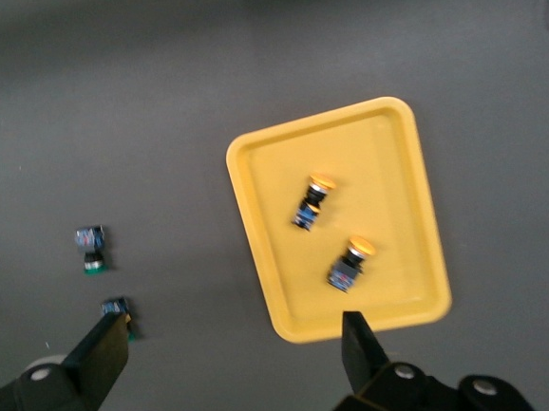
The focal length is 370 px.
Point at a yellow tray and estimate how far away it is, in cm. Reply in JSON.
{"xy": [364, 145], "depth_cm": 53.3}
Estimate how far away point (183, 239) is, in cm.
61.0
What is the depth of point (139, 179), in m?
0.602
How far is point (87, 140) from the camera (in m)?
0.604
